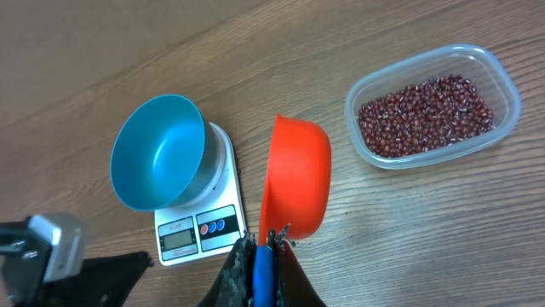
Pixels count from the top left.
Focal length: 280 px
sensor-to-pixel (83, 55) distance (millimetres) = 580
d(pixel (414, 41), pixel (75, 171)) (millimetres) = 689
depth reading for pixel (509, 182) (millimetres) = 305
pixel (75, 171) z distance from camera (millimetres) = 593
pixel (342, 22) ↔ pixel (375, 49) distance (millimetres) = 80
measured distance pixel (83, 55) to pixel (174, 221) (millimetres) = 423
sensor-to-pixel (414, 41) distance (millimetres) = 395
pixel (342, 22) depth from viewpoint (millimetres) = 450
